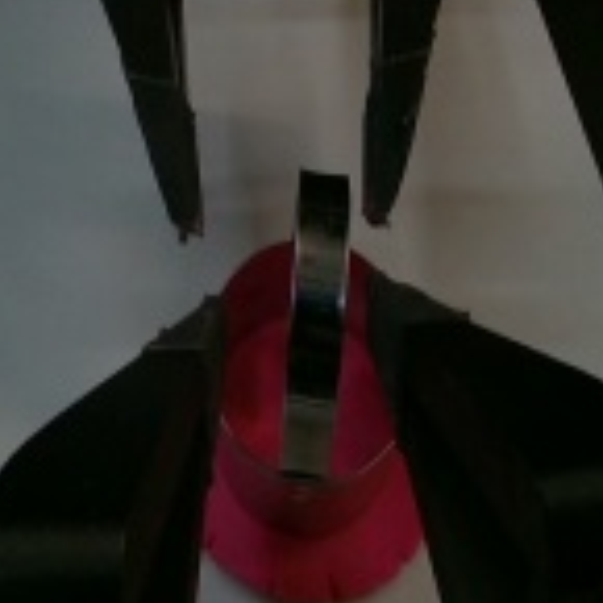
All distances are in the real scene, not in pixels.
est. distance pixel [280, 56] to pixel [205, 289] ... 98 mm.
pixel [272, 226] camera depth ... 245 mm.
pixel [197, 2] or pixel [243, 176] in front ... Pixel [243, 176].
